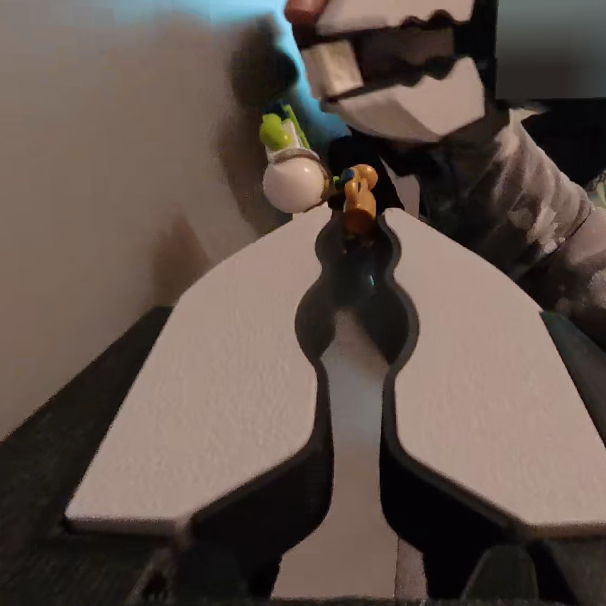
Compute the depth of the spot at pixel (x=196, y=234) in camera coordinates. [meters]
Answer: About 0.176 m.
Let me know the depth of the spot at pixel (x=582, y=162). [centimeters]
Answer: Looks like 86.9 cm.
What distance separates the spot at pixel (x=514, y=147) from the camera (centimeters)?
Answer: That's 36.6 cm.
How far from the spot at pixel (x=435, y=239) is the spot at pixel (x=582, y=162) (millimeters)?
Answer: Estimated: 902 mm.
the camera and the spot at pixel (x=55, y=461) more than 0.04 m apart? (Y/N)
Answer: Y
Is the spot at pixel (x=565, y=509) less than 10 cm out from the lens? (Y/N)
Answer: Y
